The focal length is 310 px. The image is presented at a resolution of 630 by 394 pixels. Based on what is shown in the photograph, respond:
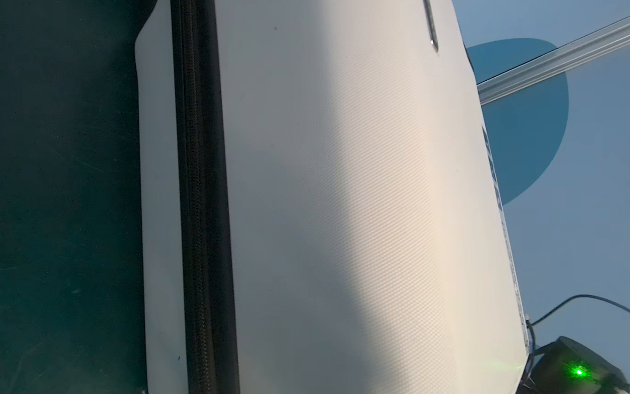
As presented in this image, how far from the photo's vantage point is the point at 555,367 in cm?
38.1

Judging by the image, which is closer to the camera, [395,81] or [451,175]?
[395,81]

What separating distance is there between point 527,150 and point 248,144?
80.3 cm

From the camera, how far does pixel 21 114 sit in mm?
190

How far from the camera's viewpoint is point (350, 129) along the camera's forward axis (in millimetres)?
115

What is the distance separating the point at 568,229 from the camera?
69.1cm

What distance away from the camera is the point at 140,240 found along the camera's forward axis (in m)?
0.232

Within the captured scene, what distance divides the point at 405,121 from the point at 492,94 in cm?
78.7

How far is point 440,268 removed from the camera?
124 millimetres

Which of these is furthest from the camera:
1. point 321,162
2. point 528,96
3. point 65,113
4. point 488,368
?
point 528,96

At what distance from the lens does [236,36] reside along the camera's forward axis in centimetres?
13.0

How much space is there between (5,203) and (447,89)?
27.2cm

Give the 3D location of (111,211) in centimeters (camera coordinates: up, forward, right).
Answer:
(-1.1, 22.0, -15.7)

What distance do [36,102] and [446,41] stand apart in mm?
273

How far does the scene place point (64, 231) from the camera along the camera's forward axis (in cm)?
19.3

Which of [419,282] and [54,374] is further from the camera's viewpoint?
[54,374]

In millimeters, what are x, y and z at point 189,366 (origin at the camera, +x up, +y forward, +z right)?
(-75, 134, -60)

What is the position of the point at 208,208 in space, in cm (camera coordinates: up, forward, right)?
(-0.5, 12.8, -4.6)

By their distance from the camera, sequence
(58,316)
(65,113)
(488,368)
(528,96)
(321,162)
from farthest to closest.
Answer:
(528,96) > (65,113) > (58,316) > (488,368) > (321,162)

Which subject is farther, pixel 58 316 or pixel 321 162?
pixel 58 316

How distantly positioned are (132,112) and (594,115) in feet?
2.762

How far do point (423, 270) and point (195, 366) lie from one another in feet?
0.350

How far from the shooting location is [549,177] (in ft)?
2.369
